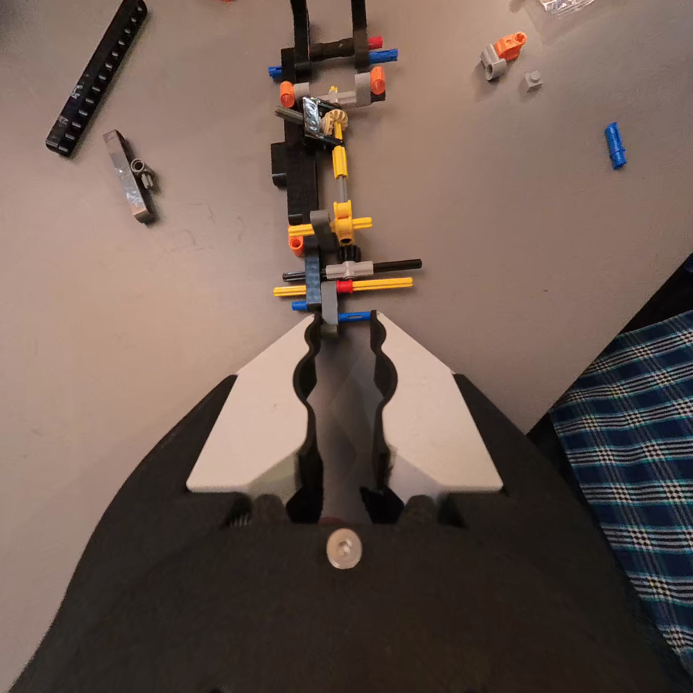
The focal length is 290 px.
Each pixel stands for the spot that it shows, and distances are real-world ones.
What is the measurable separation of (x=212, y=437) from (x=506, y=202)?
0.593 ft

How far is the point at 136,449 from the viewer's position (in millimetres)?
151

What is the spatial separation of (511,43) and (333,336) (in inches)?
7.44

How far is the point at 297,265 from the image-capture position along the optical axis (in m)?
0.159

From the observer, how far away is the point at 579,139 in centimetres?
16.2

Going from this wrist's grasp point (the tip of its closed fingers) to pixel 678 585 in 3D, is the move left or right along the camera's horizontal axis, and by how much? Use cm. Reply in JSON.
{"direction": "right", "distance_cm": 15.3}

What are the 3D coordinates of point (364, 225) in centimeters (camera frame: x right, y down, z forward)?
(0.8, -5.6, 13.5)

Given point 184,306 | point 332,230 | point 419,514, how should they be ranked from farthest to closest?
point 184,306 > point 332,230 > point 419,514

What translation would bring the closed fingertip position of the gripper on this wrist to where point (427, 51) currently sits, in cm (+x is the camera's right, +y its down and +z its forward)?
(4.7, -15.6, 1.8)

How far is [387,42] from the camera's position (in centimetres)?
17.0

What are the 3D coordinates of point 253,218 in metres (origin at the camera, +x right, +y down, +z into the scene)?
(-0.052, -0.072, 0.162)

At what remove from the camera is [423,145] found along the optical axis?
16.4 cm

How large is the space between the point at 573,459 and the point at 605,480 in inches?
0.65

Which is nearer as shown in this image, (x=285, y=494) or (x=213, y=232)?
(x=285, y=494)

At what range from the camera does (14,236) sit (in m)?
0.163

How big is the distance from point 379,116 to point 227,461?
7.58 inches

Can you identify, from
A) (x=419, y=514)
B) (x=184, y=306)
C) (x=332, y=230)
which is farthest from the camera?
(x=184, y=306)

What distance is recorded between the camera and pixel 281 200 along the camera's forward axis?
0.535 feet

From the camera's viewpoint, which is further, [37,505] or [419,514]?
[37,505]

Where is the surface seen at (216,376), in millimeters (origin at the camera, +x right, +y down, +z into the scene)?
(-69, 16, 154)

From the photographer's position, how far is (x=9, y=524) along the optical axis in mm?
149

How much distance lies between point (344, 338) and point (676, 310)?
0.703 ft

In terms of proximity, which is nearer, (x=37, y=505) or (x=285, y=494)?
(x=285, y=494)

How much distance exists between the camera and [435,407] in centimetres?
8.2

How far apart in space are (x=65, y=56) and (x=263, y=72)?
0.392 feet

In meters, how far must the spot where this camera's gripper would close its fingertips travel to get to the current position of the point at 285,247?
0.053

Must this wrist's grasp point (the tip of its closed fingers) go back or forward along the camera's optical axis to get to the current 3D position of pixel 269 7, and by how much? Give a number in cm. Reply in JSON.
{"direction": "forward", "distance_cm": 2.2}
